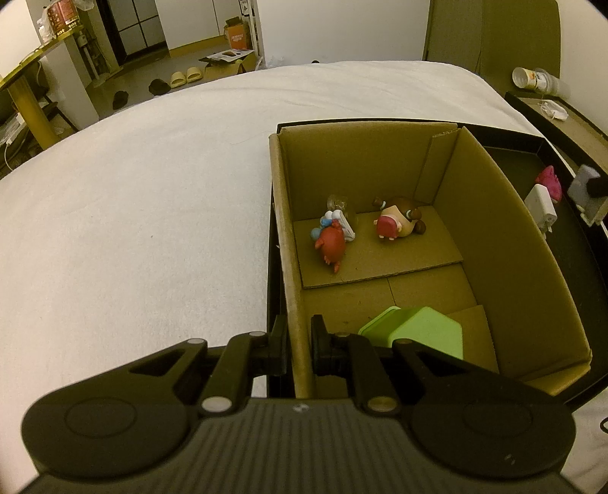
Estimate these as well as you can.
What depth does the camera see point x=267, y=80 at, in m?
0.450 m
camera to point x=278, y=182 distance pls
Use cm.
15.0 cm
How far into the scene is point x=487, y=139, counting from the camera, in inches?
12.4 in
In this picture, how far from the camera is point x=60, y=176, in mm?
375 mm
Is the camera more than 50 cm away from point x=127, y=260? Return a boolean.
False
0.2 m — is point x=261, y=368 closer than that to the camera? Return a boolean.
True
